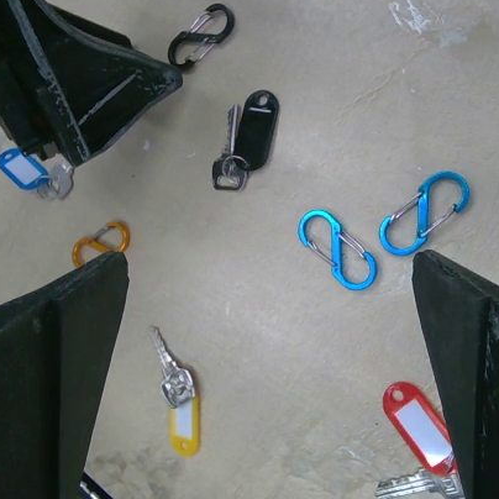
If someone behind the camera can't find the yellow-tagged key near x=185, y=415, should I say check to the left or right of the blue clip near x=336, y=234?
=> left
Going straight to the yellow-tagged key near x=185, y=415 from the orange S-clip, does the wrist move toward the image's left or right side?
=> right
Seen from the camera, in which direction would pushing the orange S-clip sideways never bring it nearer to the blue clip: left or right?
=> left
